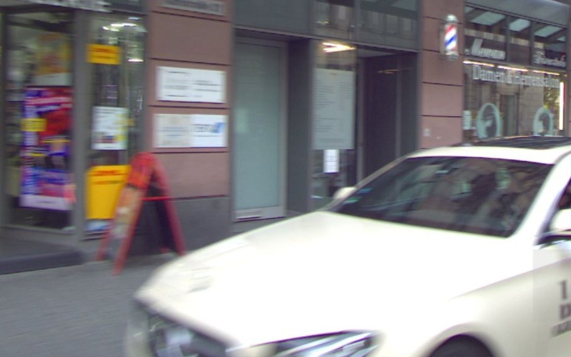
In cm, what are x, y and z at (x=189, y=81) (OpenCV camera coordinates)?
(-105, -104, 706)

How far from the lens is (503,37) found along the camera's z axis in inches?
423

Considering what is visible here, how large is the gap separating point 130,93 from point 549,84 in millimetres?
8912

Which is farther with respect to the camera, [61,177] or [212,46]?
[212,46]

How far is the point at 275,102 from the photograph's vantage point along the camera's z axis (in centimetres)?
841

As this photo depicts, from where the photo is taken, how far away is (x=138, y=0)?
6638 millimetres

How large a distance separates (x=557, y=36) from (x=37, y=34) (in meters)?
9.67

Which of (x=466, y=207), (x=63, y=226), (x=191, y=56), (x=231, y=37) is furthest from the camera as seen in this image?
(x=231, y=37)

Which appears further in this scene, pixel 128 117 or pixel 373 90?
pixel 373 90

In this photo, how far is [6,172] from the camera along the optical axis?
700 centimetres

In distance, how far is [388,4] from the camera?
8862mm

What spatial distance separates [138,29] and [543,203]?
4.44 metres

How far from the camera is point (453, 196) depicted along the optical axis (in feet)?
15.6

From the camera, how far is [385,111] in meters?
9.96

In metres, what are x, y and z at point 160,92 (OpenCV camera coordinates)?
(-1.33, -0.89, 6.85)

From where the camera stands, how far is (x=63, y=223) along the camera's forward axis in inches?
269

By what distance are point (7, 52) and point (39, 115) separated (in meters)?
0.74

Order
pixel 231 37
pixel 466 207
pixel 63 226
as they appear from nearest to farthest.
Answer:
pixel 466 207, pixel 63 226, pixel 231 37

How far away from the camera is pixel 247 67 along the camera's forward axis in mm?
8177

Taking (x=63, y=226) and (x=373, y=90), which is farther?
(x=373, y=90)

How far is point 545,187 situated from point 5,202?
5.73 m

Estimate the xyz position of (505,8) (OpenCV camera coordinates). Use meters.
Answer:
(3.83, -2.84, 10.57)

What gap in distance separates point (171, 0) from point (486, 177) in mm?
3997
